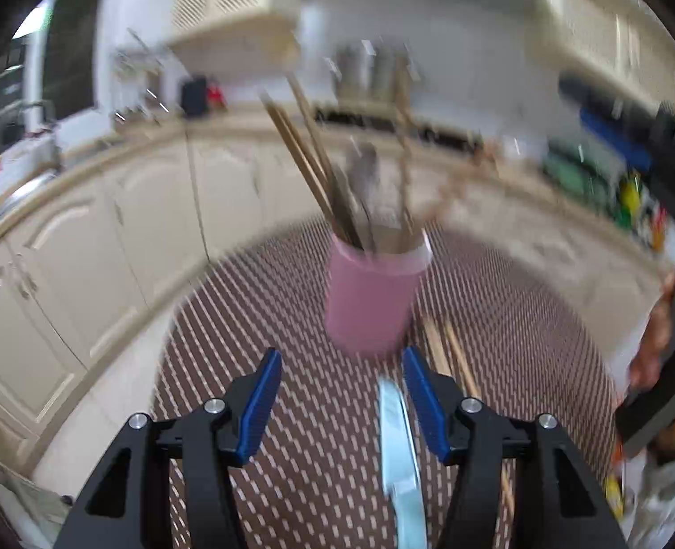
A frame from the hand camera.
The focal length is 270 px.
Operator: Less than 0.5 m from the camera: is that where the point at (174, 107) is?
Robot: no
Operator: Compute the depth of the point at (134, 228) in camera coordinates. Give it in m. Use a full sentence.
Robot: The scene depth at the point at (134, 228) is 0.839 m.
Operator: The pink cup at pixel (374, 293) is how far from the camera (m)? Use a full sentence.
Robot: Looking through the camera, the pink cup at pixel (374, 293) is about 0.194 m away.
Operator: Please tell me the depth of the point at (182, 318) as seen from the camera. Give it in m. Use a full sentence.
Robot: The point at (182, 318) lies at roughly 0.263 m from the camera.
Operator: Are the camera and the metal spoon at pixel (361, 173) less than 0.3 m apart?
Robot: yes
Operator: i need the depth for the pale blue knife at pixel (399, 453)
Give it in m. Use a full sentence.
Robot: The depth of the pale blue knife at pixel (399, 453) is 0.173 m.
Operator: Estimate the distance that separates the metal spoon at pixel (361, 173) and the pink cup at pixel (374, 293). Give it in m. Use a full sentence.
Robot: The real-world distance between the metal spoon at pixel (361, 173) and the pink cup at pixel (374, 293) is approximately 0.087 m.
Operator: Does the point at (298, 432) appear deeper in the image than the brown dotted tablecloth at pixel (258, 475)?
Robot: yes
